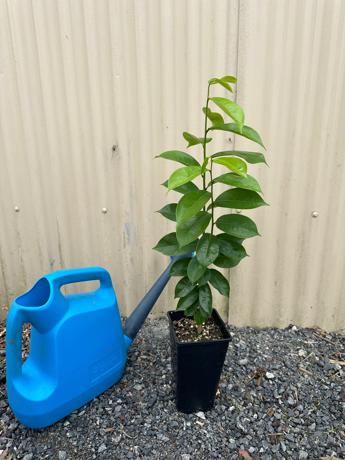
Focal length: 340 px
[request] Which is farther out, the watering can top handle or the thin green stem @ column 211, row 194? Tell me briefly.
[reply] Looks like the watering can top handle.
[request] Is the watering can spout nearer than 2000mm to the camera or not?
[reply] yes
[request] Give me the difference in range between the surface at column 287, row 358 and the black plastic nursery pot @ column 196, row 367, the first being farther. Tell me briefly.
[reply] Around 177mm, I think.
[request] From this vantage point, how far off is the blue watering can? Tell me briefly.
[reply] Looks like 659mm.
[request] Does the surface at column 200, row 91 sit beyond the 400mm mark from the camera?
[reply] yes
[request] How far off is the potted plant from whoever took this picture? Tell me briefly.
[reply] About 607mm from the camera.
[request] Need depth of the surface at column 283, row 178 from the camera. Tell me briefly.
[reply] Around 871mm.
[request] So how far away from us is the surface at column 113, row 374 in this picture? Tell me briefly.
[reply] Approximately 742mm.
